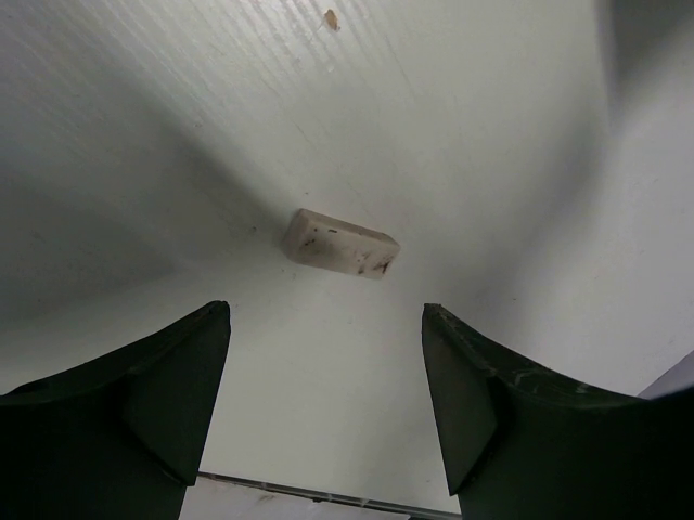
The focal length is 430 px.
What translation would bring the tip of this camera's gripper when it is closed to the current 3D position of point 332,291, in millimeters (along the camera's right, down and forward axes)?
(2, -3, 64)

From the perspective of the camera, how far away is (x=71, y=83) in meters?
0.115

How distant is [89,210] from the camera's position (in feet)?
0.449

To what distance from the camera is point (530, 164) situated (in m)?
0.224

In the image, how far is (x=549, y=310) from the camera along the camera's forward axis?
1.142ft

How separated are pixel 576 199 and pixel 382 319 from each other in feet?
0.475

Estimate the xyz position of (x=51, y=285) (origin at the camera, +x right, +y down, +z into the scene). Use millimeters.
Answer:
(-99, 7, 146)

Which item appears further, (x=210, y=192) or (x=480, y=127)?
(x=480, y=127)

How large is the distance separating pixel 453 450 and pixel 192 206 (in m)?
0.115

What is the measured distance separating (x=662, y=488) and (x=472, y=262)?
0.219m

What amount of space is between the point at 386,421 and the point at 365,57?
0.271 metres

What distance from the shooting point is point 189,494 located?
0.843 feet

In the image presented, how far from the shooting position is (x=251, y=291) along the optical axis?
0.621 feet

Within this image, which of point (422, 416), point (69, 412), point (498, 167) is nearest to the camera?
point (69, 412)

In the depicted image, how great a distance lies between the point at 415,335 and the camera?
0.904 ft

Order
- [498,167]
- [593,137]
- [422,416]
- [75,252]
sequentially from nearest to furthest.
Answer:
1. [75,252]
2. [498,167]
3. [593,137]
4. [422,416]

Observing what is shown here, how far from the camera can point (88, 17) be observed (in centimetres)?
10.8

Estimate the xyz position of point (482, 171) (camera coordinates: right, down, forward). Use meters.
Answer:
(0.071, -0.046, 0.211)

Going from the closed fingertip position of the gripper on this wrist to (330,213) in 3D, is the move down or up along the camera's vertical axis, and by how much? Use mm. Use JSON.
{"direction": "up", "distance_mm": 38}

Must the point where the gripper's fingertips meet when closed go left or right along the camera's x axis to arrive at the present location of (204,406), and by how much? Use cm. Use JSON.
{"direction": "left", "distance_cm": 3.4}

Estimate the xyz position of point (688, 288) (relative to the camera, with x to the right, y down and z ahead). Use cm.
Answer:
(40.7, 2.9, 49.1)

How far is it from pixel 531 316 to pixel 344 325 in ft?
0.606

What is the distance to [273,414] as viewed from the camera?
0.256 meters

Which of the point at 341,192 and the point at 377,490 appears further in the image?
the point at 377,490

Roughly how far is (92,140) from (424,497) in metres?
0.531

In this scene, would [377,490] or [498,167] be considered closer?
[498,167]

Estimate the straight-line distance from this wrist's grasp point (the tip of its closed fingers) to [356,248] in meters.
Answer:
0.046
